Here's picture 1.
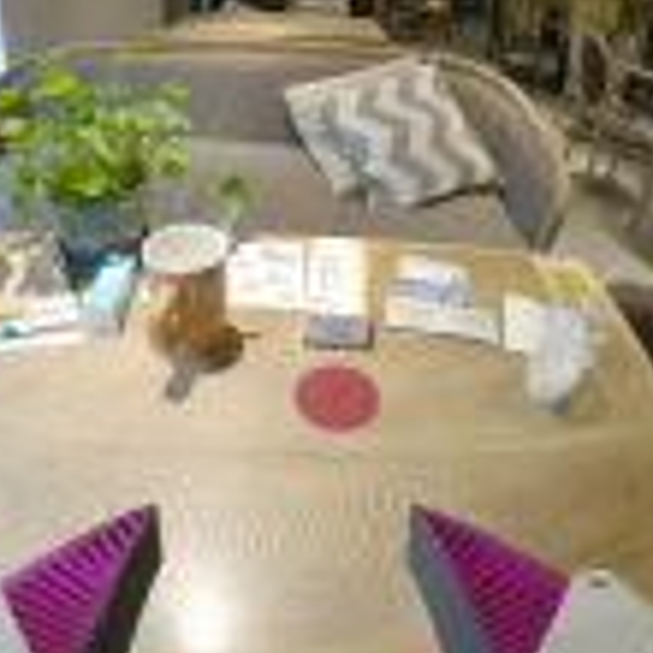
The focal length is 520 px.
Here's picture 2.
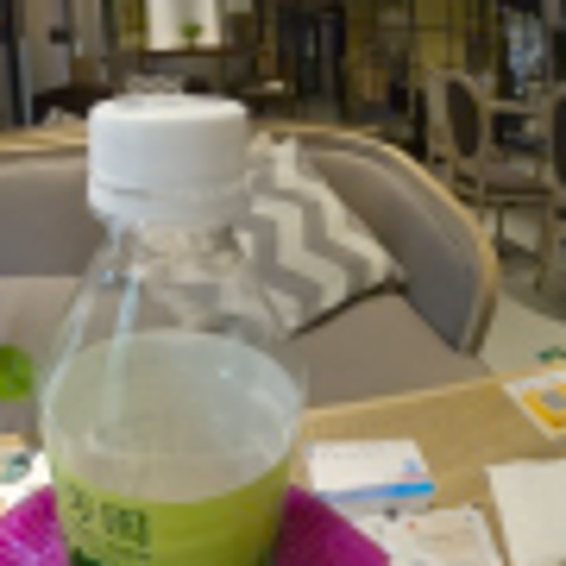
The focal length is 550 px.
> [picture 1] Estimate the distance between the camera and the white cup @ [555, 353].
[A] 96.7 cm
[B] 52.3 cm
B
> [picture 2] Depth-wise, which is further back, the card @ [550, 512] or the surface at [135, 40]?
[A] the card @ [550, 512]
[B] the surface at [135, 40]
B
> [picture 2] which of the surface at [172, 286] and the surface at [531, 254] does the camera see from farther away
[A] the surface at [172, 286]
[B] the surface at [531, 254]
B
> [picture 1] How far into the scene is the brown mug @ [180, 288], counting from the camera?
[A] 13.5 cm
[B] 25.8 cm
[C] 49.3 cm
C
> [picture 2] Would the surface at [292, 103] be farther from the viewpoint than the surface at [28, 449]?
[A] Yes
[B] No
A
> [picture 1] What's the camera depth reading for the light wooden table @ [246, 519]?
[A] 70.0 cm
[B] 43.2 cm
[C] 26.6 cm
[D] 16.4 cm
B
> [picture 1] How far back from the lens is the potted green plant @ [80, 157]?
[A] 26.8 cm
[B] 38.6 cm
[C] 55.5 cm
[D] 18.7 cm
C
